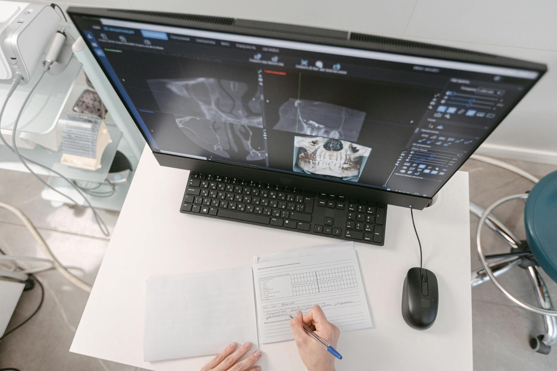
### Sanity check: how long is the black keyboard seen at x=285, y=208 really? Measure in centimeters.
39.8

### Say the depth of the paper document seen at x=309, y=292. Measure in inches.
32.2

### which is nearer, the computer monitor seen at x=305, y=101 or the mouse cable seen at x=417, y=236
computer monitor

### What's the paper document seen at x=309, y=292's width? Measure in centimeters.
20.4

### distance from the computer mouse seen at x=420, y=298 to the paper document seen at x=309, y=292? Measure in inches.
7.9

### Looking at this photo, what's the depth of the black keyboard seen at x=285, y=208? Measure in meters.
0.855

